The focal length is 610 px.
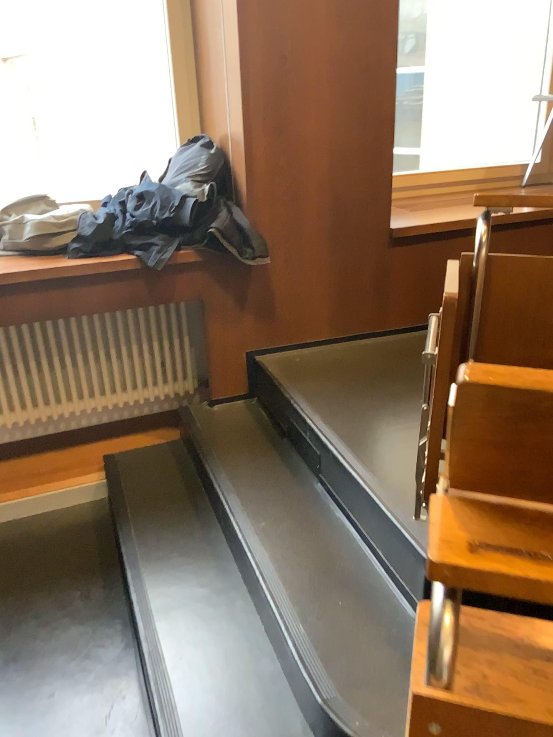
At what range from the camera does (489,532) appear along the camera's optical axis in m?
0.55

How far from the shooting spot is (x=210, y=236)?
7.33 ft

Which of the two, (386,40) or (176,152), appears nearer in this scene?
(386,40)

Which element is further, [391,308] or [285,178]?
[391,308]

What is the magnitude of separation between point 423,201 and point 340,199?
2.97ft

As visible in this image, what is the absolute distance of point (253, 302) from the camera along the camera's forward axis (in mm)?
2408

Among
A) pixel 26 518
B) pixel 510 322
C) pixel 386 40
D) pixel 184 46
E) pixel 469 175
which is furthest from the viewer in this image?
pixel 469 175

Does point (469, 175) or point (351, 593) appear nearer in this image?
point (351, 593)

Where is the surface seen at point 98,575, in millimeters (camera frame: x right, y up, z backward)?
(-599, -727, -2070)

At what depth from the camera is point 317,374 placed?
2.35 metres

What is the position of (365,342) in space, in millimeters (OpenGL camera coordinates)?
(390, 77, -2645)

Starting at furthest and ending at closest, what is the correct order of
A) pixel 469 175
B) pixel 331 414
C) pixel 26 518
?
pixel 469 175 > pixel 26 518 > pixel 331 414

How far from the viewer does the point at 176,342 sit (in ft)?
8.75

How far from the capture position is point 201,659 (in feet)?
5.10

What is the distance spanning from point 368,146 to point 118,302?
1099 millimetres

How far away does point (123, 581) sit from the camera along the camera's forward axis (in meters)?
1.93

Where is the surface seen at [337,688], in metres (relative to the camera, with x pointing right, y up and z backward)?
(0.13, -0.69, -1.30)

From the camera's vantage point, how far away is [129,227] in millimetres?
2191

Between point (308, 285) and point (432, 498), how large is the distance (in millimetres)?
1914

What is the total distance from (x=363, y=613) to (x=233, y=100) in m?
1.67

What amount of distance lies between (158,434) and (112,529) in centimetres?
56

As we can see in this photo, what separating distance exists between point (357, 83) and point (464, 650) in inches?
80.8

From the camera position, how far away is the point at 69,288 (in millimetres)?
2129
